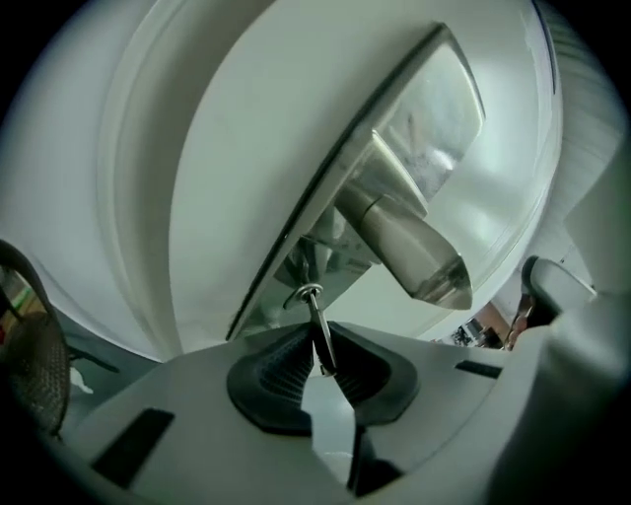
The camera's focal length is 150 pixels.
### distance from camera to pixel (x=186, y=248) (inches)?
2.7 inches

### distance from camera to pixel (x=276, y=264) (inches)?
3.3 inches

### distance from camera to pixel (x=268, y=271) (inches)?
3.5 inches

